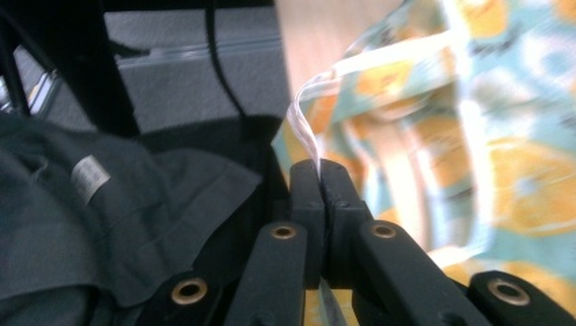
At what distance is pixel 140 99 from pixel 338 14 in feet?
3.904

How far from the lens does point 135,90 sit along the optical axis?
1.266 m

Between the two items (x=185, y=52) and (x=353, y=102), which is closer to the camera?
(x=353, y=102)

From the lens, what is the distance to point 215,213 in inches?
9.65

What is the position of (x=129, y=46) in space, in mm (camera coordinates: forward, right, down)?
(1377, -740, -544)

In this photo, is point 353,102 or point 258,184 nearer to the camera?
point 353,102

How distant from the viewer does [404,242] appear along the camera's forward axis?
66 mm

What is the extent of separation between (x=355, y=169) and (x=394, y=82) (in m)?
0.051

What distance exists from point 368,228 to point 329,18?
231mm

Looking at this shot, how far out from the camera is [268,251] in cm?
6.2

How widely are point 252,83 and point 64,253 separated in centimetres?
107.1

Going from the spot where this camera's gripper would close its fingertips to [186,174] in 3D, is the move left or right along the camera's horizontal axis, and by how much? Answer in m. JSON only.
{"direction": "left", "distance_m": 0.101}

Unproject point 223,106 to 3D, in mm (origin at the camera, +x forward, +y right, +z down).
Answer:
(1189, -257, -226)

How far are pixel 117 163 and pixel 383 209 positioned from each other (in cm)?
24.4

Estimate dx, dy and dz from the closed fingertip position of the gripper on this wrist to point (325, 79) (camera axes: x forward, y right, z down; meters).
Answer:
(0.034, 0.010, -0.048)

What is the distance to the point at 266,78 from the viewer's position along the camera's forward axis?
121.1cm

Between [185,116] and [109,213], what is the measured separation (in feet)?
3.243

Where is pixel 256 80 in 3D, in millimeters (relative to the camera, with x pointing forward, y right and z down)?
(1210, -128, -336)

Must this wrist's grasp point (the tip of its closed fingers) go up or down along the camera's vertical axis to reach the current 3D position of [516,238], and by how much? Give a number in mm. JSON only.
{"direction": "down", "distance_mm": 30}

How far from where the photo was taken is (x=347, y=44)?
234mm

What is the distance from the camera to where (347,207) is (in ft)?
0.260

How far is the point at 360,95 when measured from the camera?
0.153 m

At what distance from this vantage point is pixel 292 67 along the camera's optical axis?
0.224 m

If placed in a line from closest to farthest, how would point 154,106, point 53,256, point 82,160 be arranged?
point 53,256 < point 82,160 < point 154,106

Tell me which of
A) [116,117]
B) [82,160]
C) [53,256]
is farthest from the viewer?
[116,117]

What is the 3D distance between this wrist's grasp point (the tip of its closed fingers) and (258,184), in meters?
0.145
